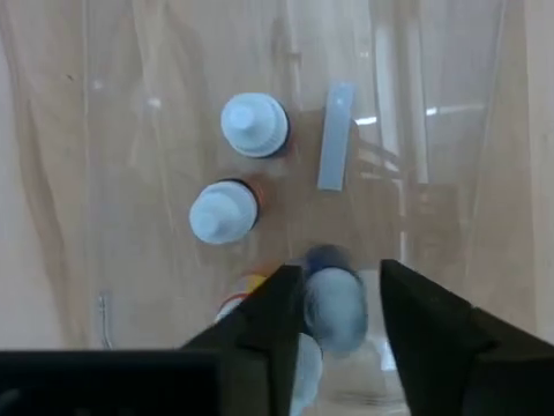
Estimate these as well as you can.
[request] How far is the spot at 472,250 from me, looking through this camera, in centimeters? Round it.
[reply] That's 13 centimeters.
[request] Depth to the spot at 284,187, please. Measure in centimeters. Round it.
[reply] 14 centimeters.
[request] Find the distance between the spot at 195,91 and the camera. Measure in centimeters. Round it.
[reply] It's about 14 centimeters away.
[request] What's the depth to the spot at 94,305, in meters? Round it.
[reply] 0.15 meters, roughly.
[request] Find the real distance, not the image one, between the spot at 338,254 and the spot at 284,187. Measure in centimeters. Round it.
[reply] Approximately 3 centimeters.
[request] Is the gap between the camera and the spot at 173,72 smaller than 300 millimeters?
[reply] yes
